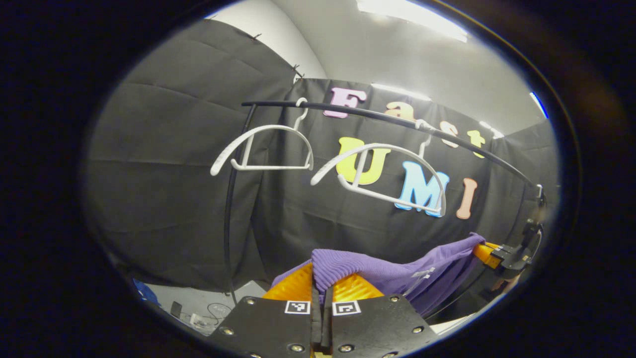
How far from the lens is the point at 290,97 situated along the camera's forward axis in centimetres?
105.3

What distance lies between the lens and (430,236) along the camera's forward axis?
722 millimetres

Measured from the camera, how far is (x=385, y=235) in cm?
77.5

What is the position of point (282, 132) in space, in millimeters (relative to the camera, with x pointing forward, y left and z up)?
(1018, 250, 379)

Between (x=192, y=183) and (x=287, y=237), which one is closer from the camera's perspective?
(x=192, y=183)

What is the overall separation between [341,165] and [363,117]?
1.392 ft

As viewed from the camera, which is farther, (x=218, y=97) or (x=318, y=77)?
(x=318, y=77)

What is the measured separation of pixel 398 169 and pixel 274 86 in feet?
3.55

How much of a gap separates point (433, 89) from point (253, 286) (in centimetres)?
363.4

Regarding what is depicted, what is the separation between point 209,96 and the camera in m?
0.56

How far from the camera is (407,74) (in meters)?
1.60

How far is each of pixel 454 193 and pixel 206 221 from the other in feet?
4.96

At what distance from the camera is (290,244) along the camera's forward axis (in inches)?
34.52

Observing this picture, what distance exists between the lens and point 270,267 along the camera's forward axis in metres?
0.91

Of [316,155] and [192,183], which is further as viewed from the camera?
[316,155]

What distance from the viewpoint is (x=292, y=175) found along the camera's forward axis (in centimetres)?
95.8

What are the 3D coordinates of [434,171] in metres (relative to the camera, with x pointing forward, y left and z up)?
(0.280, -0.252, 0.023)
